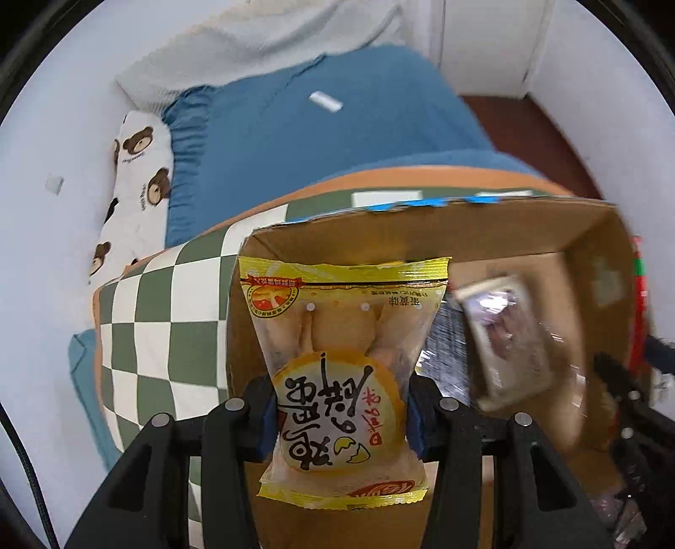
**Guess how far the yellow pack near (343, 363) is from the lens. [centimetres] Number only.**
8.6

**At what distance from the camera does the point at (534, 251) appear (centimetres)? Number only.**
20.8

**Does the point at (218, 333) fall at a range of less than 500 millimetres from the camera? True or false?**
true

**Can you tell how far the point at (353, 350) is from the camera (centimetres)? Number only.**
8.7

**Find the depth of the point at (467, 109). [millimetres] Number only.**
710

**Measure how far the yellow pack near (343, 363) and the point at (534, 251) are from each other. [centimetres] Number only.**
24.1

